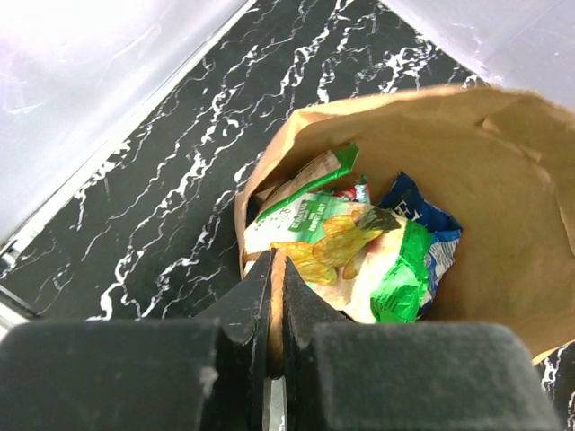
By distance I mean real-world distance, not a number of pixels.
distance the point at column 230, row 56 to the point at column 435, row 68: 35.7 centimetres.
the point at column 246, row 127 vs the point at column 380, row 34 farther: The point at column 380, row 34.
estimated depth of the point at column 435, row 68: 61.2 centimetres.
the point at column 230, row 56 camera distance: 52.7 centimetres.
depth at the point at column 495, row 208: 33.0 centimetres.
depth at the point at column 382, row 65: 58.7 centimetres.
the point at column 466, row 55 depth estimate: 62.5 centimetres.
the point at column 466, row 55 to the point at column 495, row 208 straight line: 43.0 centimetres.
